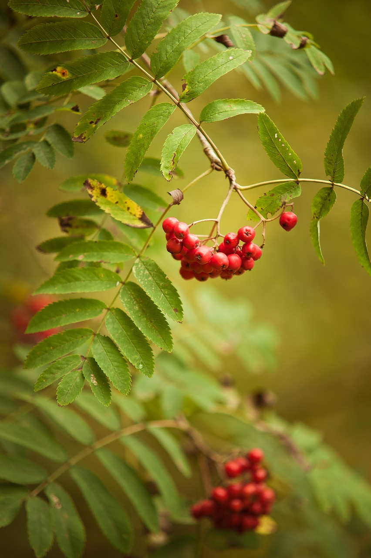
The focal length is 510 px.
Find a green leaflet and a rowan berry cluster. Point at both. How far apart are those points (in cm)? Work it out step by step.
Green leaflet: at (83, 73), depth ≈ 26.2 cm
Rowan berry cluster: at (212, 256), depth ≈ 26.5 cm
Difference across the image ≈ 11.4 cm
Depth difference = 26.5 - 26.2 = 0.3 cm
Straight-line distance = √(difference across the image² + depth difference²) = √(11.4² + 0.3²) = 11.4 cm
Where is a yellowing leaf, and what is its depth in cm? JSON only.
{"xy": [117, 205], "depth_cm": 29.0}
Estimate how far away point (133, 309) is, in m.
0.279
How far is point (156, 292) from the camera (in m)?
0.274
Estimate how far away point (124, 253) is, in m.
0.297
